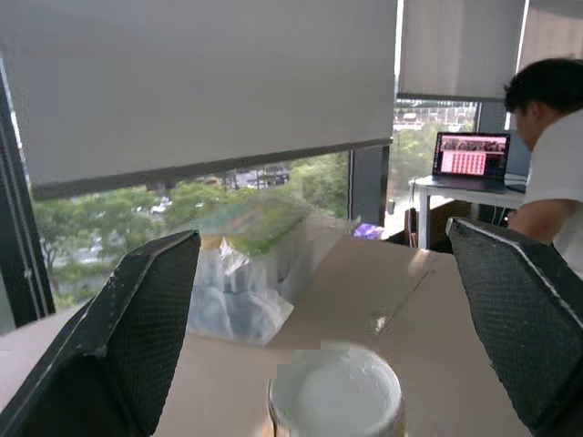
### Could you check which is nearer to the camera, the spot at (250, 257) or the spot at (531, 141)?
spot at (250, 257)

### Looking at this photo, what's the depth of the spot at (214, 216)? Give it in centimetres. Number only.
54.6

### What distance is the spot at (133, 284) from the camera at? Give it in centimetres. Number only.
6.6

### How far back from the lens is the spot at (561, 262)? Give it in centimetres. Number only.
6.7

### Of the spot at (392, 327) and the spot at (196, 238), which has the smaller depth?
spot at (196, 238)

